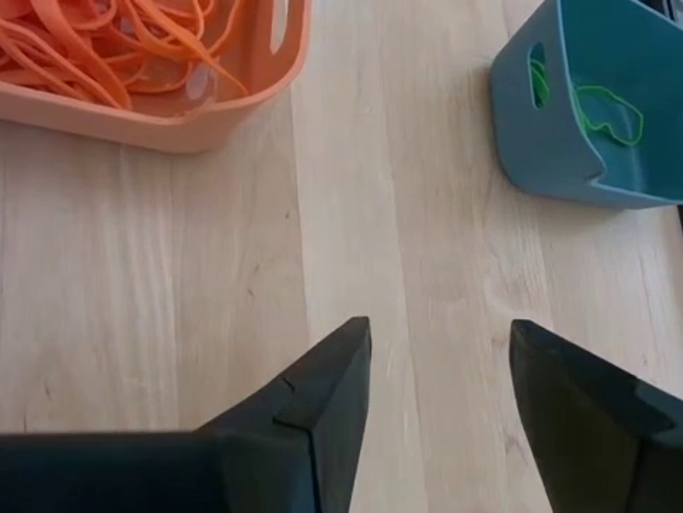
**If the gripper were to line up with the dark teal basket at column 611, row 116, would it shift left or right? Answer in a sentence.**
From the hand's current position, the dark teal basket at column 611, row 116 is to the right.

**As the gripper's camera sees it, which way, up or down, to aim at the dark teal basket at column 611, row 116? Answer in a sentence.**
For the jaws to point directly at the dark teal basket at column 611, row 116, the camera frame direction is up.

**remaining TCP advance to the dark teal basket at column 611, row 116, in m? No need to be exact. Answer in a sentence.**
The remaining forward travel before the fingers are even with the dark teal basket at column 611, row 116 is 0.23 m.

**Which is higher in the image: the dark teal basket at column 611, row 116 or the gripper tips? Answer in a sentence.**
The dark teal basket at column 611, row 116 is higher in the image.

